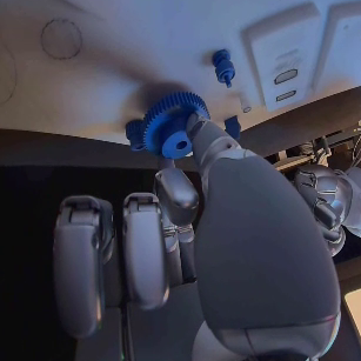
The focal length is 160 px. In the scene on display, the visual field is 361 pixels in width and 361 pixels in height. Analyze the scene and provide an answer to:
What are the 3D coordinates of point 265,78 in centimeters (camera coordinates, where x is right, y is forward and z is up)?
(7.1, 11.4, 7.3)

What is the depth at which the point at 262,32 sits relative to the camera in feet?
0.245

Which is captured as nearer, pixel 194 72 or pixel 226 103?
pixel 194 72

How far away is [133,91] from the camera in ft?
0.379

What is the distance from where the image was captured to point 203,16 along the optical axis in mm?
70

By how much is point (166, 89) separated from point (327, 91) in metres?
0.207

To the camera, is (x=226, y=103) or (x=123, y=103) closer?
(x=123, y=103)

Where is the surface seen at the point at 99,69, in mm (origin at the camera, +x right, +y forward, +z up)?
(-54, 87, 56)

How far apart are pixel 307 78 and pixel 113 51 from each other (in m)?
0.172

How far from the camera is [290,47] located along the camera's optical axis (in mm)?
81

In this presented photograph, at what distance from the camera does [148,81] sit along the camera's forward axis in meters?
0.111

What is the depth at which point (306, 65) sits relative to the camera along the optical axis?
0.097 meters

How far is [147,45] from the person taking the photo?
0.270 ft

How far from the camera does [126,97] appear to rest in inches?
4.71

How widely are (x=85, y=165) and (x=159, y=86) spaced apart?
165 mm

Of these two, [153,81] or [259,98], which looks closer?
[153,81]

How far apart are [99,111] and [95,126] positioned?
22mm
